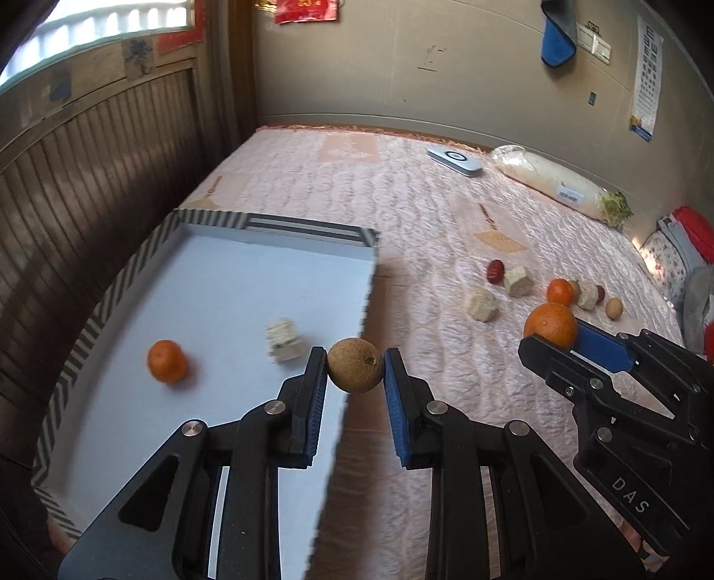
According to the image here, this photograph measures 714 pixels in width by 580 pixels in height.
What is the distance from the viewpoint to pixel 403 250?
0.895 ft

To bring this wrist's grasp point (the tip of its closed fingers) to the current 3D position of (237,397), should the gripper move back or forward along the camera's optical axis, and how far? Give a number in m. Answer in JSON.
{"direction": "forward", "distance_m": 0.037}

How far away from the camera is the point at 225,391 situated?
0.552ft

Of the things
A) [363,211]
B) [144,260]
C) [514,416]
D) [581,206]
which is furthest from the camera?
[581,206]

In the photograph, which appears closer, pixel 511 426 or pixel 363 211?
pixel 511 426

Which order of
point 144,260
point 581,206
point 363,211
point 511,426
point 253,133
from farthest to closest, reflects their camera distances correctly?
point 253,133, point 581,206, point 363,211, point 144,260, point 511,426

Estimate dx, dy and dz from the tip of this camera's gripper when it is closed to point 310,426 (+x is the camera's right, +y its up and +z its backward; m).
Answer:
(-0.013, -0.006, 0.055)

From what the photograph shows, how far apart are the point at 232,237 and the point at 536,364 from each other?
0.278 meters

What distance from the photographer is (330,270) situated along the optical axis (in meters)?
0.246

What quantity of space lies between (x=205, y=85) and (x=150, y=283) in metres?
0.508

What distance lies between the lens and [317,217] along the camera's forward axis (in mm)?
300

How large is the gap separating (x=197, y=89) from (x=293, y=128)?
0.246m

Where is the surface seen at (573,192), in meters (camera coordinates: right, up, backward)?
(0.402, 0.182, -0.358)

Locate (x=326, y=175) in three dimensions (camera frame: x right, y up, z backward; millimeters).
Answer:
(-38, 166, -368)

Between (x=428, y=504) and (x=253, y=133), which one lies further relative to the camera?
(x=253, y=133)

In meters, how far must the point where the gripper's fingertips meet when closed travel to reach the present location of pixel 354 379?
0.022

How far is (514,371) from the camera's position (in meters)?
0.191

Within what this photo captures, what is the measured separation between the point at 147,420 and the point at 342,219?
273 millimetres

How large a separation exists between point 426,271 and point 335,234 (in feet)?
0.300

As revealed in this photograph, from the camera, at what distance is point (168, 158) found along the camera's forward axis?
0.396m

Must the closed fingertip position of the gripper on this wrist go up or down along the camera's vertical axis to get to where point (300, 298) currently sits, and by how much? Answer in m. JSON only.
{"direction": "up", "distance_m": 0.029}

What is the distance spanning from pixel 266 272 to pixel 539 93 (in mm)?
881

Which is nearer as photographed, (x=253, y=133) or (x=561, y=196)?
(x=561, y=196)

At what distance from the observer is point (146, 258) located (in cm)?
21.5

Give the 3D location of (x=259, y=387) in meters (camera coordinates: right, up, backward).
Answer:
(-0.065, -0.066, -0.173)

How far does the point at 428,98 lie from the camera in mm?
592

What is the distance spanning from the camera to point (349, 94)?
0.605m
